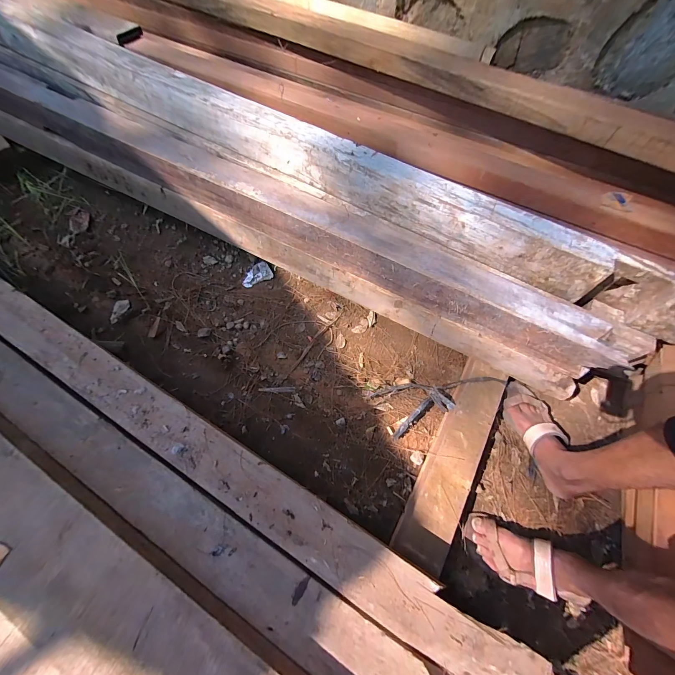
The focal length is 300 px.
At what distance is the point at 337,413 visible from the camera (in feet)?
2.560

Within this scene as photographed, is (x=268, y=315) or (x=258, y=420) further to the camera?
(x=268, y=315)

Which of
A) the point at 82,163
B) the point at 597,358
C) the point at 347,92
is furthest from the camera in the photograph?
the point at 82,163

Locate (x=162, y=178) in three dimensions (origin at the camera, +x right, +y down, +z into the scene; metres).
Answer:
(-0.491, -0.447, 0.843)

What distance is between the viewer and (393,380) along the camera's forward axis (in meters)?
0.811

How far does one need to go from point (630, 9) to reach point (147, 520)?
1399mm

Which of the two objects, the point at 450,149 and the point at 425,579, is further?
the point at 450,149

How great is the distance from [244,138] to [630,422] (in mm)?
1174

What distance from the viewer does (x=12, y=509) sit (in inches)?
19.01

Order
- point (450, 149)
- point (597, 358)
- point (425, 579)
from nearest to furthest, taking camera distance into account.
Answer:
point (425, 579), point (597, 358), point (450, 149)

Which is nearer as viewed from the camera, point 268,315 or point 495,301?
point 495,301

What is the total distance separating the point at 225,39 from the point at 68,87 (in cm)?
49.5

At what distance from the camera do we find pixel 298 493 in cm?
55.6

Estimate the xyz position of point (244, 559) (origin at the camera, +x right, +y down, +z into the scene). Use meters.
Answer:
(-0.158, 0.379, 0.513)

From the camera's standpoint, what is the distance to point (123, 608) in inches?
17.31

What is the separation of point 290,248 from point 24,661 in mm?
845

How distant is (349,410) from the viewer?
0.784 meters

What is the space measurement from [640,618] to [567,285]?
54.6cm

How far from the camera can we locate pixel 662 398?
1.980 ft

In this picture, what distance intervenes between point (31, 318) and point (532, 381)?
46.17 inches

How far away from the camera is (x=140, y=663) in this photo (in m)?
0.416

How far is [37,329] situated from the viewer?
670mm

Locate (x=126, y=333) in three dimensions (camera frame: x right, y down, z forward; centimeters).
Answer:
(-58.1, -1.1, 83.0)
